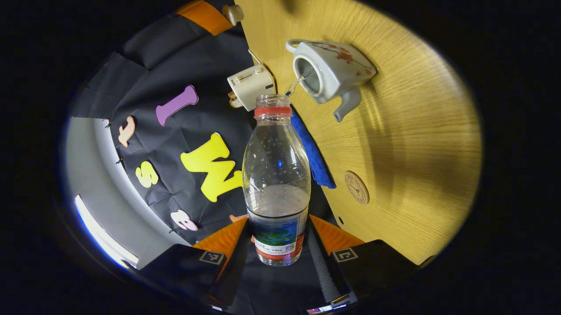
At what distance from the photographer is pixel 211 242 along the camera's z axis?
77 millimetres

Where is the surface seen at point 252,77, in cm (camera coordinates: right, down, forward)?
(-9.0, -29.9, 36.8)

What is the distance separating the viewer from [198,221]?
2.302ft

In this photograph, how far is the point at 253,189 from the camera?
3.81 inches

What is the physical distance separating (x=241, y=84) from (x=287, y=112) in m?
0.377

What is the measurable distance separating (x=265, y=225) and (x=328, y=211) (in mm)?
676

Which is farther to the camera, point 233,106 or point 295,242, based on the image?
point 233,106

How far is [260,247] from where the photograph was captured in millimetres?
106

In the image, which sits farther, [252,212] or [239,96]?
[239,96]

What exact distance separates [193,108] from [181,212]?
757 millimetres

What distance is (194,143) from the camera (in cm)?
60.5

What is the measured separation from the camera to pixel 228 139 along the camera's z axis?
0.609 m

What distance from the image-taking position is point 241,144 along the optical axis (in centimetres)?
61.4

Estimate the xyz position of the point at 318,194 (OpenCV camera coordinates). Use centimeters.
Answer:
(19.0, 19.9, 65.0)

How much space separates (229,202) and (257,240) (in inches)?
25.11

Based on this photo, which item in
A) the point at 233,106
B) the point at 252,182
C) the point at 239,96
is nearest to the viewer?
the point at 252,182

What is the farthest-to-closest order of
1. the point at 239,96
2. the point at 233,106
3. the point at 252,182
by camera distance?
1. the point at 233,106
2. the point at 239,96
3. the point at 252,182

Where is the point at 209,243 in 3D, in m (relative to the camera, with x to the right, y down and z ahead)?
(-0.052, 0.071, 0.074)

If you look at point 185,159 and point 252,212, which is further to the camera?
point 185,159

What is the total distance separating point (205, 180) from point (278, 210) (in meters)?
0.668

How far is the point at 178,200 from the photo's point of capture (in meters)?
0.671

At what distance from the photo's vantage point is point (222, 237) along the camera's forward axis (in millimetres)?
87

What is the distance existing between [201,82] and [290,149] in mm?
798
